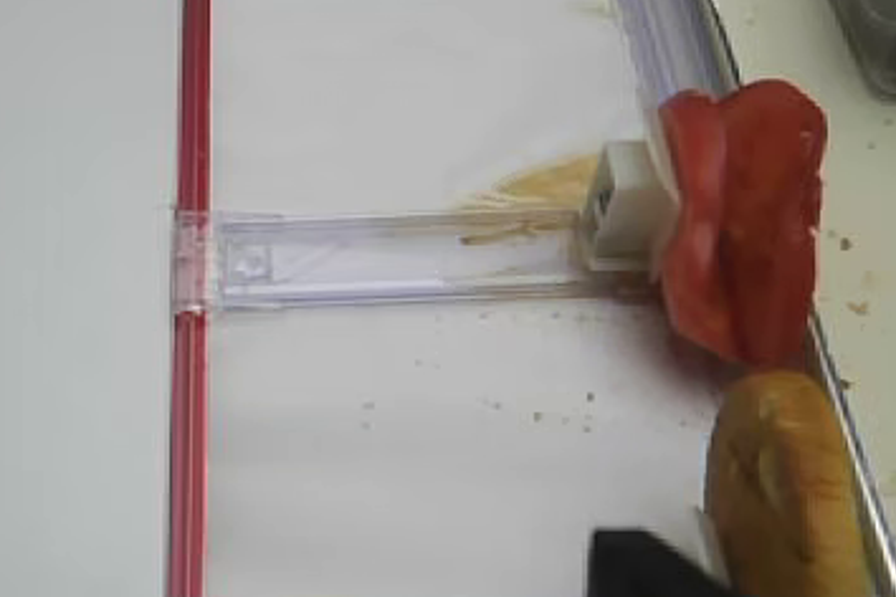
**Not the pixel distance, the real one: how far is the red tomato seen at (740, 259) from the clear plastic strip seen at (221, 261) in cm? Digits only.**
16.1

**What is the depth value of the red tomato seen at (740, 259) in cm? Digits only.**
35.7

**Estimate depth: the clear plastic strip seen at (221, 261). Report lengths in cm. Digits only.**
41.2

